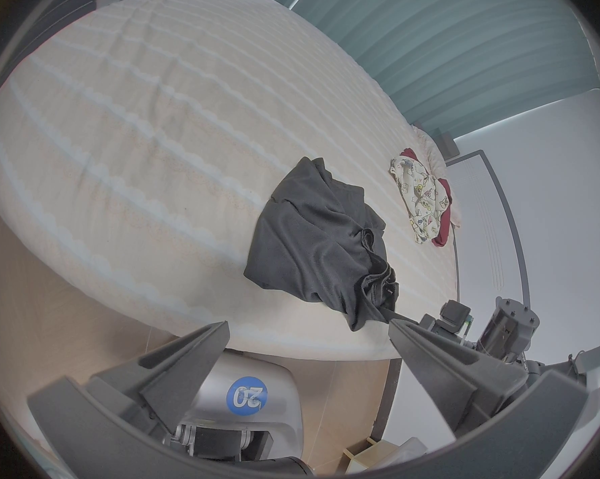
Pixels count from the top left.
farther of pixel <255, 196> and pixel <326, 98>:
pixel <326, 98>
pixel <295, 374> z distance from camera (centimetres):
61.3
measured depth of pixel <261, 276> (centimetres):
19.4
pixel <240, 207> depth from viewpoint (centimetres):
20.8
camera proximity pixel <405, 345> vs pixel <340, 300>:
pixel <405, 345>
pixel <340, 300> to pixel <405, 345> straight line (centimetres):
18.0
